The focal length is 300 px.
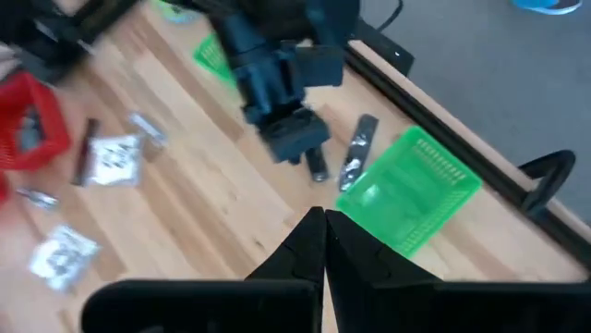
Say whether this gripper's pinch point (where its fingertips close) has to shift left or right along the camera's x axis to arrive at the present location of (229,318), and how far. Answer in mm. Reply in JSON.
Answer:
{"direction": "left", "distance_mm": 19}

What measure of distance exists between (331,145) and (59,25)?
559 millimetres

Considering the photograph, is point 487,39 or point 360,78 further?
point 487,39

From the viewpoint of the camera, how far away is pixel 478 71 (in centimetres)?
127.1

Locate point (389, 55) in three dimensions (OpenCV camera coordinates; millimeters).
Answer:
(267, -323, 852)

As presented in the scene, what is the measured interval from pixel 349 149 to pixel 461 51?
1162 mm

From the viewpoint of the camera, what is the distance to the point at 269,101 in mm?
302

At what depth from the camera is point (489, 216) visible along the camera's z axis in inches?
16.17

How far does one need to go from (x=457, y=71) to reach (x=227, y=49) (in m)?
1.302

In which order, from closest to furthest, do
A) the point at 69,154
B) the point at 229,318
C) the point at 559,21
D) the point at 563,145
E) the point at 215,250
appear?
the point at 229,318, the point at 215,250, the point at 69,154, the point at 563,145, the point at 559,21

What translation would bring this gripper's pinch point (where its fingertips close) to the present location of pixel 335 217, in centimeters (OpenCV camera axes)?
(0.2, -0.3, -1.5)

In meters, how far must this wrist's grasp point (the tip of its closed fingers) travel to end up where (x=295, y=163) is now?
0.174

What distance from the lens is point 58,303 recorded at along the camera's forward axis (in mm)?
485

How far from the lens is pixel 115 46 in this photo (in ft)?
1.913

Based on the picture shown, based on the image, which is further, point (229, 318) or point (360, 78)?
point (360, 78)

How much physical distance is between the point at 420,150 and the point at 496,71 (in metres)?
1.141

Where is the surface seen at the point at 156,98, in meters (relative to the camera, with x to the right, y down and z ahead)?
(-0.253, -0.126, 0.542)

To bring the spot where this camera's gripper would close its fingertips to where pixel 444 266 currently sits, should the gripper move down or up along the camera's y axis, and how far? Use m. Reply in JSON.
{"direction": "down", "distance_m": 0.116}

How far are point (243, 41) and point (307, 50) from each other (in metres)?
0.076

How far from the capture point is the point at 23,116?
0.562 metres

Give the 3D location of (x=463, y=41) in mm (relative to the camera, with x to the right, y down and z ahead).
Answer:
(739, -560, 1311)

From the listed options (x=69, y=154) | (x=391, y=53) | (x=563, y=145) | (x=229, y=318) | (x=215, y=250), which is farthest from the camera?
(x=563, y=145)

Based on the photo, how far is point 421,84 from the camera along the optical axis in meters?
1.302

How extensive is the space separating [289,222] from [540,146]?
1.222 meters

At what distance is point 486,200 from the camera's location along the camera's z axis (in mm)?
416

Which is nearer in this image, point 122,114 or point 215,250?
point 215,250

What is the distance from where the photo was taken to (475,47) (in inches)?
51.02
